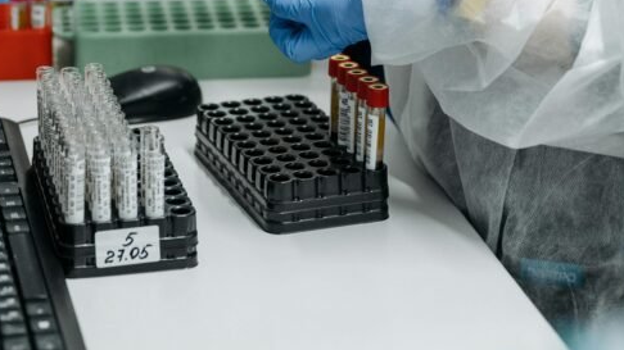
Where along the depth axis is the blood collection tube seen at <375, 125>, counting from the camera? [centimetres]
177.8
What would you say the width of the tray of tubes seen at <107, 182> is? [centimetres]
10.0
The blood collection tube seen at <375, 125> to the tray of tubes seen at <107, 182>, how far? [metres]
0.226
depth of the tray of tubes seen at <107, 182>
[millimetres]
1680
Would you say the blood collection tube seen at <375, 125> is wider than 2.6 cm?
No.
